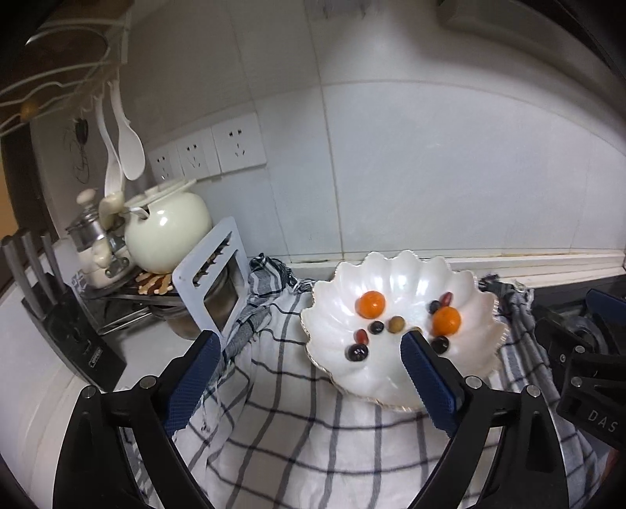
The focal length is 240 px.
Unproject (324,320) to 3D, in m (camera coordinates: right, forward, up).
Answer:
(0.021, 0.341, -0.080)

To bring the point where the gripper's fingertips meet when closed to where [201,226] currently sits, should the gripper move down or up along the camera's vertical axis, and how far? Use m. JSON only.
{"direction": "up", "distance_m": 0.096}

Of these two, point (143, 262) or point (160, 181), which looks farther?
point (160, 181)

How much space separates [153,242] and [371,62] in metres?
0.42

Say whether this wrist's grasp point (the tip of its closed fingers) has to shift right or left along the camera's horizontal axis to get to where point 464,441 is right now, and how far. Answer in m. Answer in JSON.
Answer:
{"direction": "right", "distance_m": 0.040}

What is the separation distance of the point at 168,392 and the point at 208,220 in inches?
14.12

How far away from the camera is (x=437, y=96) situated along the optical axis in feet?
0.84

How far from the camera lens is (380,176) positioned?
355 mm

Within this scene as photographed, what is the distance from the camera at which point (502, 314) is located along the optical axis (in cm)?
30.4

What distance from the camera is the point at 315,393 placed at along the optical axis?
287 millimetres

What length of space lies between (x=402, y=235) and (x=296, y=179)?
0.693 ft

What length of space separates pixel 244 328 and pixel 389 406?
0.25m

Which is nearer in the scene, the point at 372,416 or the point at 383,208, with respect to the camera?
the point at 372,416

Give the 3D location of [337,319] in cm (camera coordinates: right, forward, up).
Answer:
(4.2, 36.0, -8.2)

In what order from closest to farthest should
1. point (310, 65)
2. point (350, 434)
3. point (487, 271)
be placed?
point (350, 434), point (310, 65), point (487, 271)

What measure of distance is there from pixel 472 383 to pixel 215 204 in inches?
18.39

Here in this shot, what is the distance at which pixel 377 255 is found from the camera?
1.349 ft

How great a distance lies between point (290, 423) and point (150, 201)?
1.154 feet

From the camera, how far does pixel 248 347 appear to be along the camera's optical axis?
1.167ft

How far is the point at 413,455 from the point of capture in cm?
19.0

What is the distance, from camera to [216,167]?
1.243 feet

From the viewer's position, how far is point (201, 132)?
345mm

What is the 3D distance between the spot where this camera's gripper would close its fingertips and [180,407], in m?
0.08

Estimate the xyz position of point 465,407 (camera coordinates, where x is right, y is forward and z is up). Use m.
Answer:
(0.050, 0.055, -0.045)

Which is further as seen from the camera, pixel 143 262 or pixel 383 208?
pixel 383 208

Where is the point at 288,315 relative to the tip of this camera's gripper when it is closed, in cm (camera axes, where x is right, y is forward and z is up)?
(-3.8, 28.9, -5.4)

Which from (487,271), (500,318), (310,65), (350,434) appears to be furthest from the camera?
(487,271)
